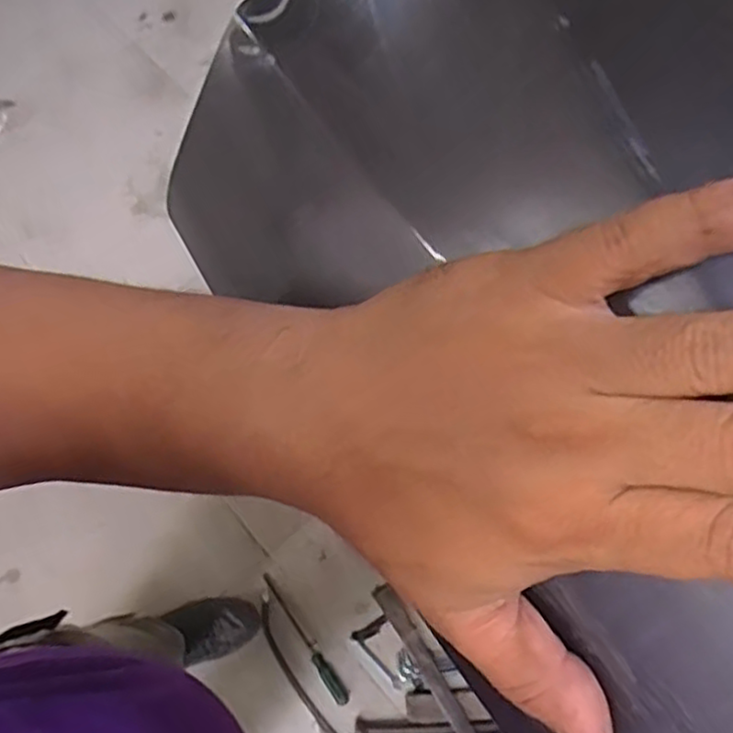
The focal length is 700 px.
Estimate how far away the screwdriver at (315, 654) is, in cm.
130.0
